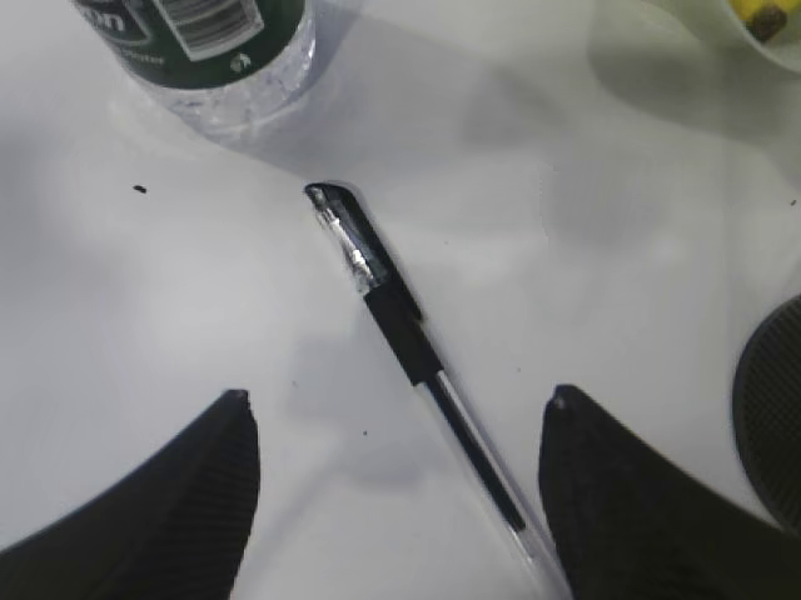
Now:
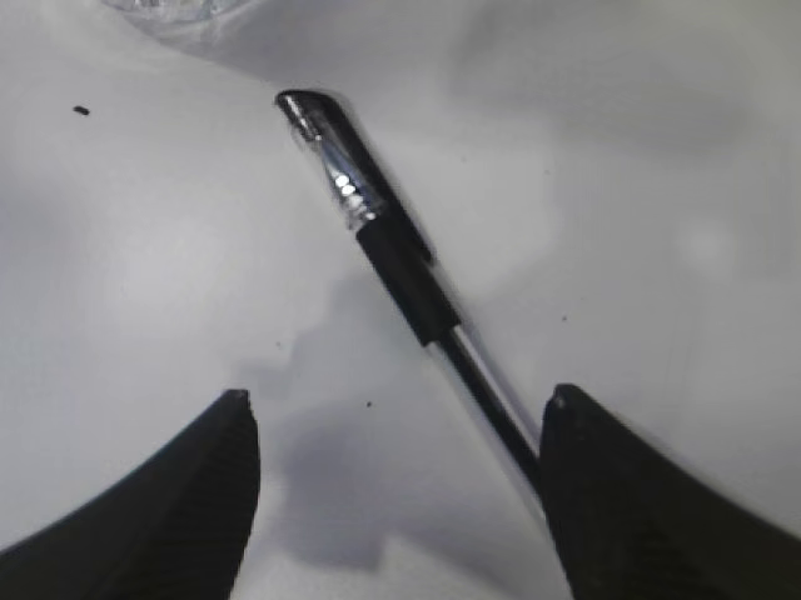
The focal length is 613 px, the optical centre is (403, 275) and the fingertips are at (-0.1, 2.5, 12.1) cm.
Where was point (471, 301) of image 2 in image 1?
[452, 354]
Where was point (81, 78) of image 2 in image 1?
[139, 162]
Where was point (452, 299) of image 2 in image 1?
[437, 350]
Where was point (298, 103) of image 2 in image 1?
[323, 193]
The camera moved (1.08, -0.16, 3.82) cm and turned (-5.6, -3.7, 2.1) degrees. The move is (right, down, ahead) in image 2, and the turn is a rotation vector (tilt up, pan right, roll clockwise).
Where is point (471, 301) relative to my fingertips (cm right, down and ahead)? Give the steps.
Same point in image 1: (452, 354)
Lens distortion: small
Corrected for the turn = (452, 354) rotated by (5.6, 3.7, -2.1) degrees = (493, 291)
Disparity in x = 493 - 471 = 22 px
Pixels from centre = 493 - 403 = 90 px
Depth = (focal length · move right - pixels from centre · move ahead) / disparity = (613 · 1.08 - 90 · 3.82) / 22 = (662.04 - 343.8) / 22 = 318.24 / 22 = 14.5 cm
Right of the camera = (x - centre x) · depth / focal length = (471 - 403) · 14.5 / 613 = 1.6 cm
Down from the camera = (y - centre y) · depth / focal length = (301 - 275) · 14.5 / 613 = 0.6 cm
Offset = (right, down, depth) - fingertips = (1.6, 0.6, 14.5) - (-0.1, 2.5, 12.1) = (1.7, -1.9, 2.4) cm
Would closing now pinch that exact spot? no
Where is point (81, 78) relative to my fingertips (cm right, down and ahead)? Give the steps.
Same point in image 1: (139, 162)
Lens distortion: small
Corrected for the turn = (139, 162) rotated by (5.6, 3.7, -2.1) degrees = (175, 112)
Disparity in x = 175 - 81 = 94 px
Pixels from centre = 175 - 403 = -228 px
Depth = (focal length · move right - pixels from centre · move ahead) / disparity = (613 · 1.08 - (-228) · 3.82) / 94 = (662.04 - (-870.96)) / 94 = 1533 / 94 = 16.3 cm
Right of the camera = (x - centre x) · depth / focal length = (81 - 403) · 16.3 / 613 = -8.6 cm
Down from the camera = (y - centre y) · depth / focal length = (78 - 275) · 16.3 / 613 = -5.2 cm
Offset = (right, down, depth) - fingertips = (-8.6, -5.2, 16.3) - (-0.1, 2.5, 12.1) = (-8.5, -7.7, 4.2) cm
Would closing now pinch that exact spot? no
